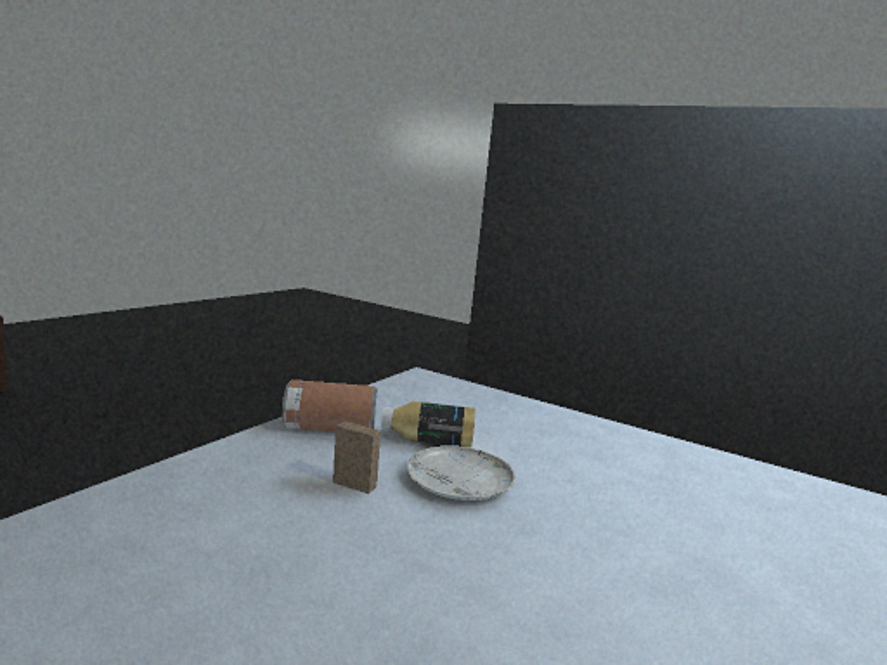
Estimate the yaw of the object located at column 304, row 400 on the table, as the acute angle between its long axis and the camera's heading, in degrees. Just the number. 86
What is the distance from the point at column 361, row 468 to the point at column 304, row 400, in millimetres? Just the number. 165
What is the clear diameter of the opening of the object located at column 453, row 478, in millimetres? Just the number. 126
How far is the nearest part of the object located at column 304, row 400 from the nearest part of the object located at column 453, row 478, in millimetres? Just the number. 82
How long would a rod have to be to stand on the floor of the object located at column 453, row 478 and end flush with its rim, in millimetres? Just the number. 12
